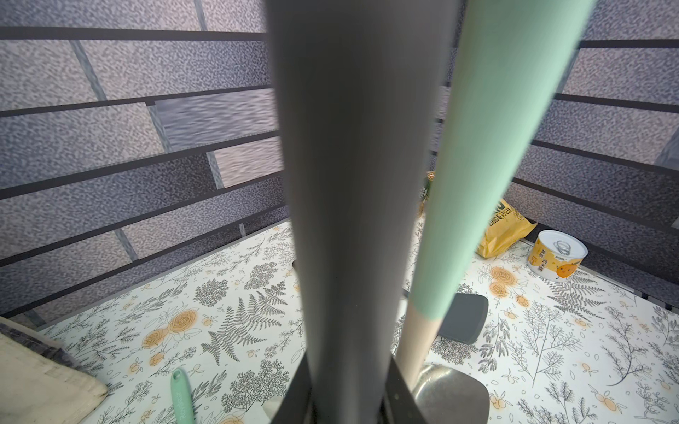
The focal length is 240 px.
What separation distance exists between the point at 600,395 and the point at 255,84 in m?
0.73

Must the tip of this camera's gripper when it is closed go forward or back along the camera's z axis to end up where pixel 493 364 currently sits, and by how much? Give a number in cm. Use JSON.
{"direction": "forward", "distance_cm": 24.8}

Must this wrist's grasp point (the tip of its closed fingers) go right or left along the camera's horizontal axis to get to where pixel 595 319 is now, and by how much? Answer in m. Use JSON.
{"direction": "right", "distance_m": 0.420}

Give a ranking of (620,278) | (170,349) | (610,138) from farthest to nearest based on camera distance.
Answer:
1. (620,278)
2. (610,138)
3. (170,349)

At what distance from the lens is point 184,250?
52.8 cm

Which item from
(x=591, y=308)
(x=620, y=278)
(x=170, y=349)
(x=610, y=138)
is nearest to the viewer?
(x=170, y=349)

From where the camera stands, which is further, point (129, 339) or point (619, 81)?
point (619, 81)

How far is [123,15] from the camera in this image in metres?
0.35

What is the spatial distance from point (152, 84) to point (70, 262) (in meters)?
0.32

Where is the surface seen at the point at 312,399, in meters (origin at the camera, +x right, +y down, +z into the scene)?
(-0.009, 0.052, 0.070)

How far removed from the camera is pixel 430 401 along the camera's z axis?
0.991 feet

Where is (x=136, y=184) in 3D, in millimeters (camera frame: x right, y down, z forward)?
(-374, -44, 429)

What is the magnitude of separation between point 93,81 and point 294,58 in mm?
508

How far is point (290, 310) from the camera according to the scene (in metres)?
0.41

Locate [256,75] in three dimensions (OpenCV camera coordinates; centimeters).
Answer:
(-17.8, -26.1, 49.1)

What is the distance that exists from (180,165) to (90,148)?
0.12 m

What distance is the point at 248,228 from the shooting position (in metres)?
0.61

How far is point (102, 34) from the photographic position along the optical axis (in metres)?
0.34

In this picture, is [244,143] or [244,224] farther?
[244,224]

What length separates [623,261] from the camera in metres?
0.50

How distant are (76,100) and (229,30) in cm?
25.6

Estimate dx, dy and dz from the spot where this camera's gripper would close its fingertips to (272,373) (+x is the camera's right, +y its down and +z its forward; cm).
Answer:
(-10.0, 16.4, 23.9)

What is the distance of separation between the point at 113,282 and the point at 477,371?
0.66 metres

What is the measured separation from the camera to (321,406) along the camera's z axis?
64 millimetres

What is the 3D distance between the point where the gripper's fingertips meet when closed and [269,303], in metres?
0.37

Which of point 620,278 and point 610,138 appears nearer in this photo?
point 610,138

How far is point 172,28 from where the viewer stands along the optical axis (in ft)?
1.26
